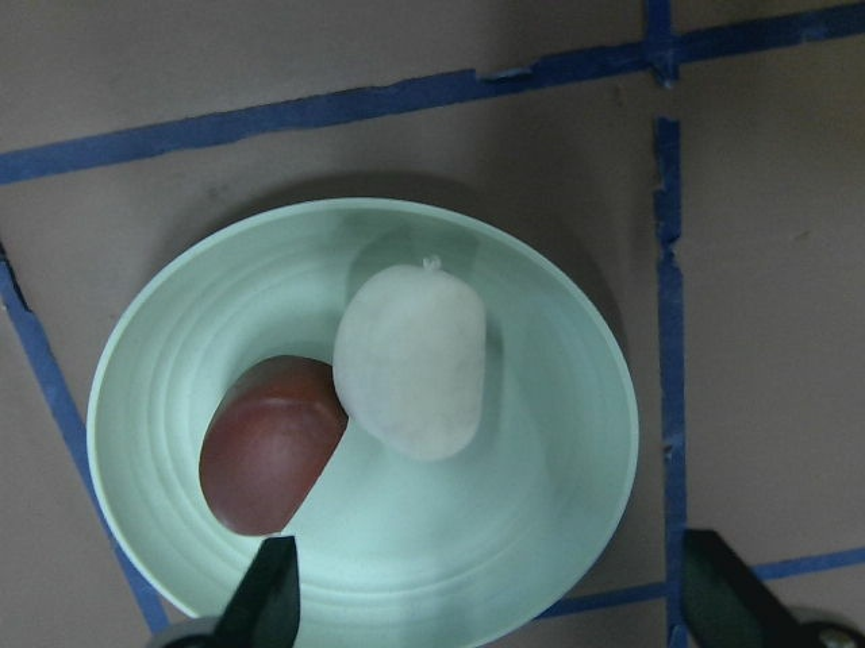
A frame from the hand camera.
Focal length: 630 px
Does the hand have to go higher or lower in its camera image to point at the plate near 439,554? down
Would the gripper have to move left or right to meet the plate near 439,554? left
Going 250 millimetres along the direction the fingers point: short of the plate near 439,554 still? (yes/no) No.
